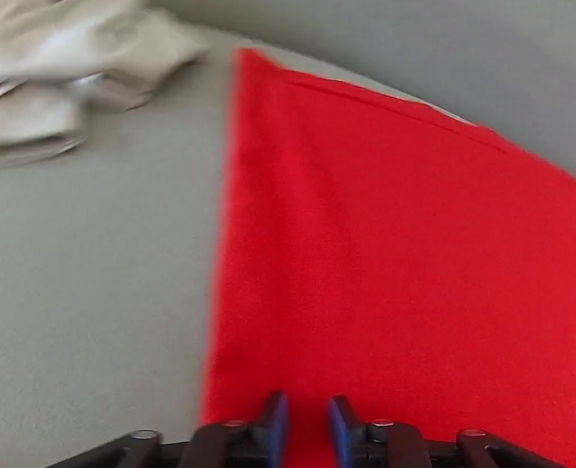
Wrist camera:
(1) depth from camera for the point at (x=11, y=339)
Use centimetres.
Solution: About 13.2 cm from the camera.
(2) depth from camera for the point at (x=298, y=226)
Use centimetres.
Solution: About 20.2 cm from the camera.
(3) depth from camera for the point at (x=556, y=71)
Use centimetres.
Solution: About 32.3 cm from the camera.
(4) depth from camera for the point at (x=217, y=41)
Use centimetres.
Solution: About 31.3 cm from the camera.
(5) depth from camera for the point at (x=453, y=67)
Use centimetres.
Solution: About 34.9 cm from the camera.
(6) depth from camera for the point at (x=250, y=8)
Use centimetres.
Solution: About 36.4 cm from the camera.
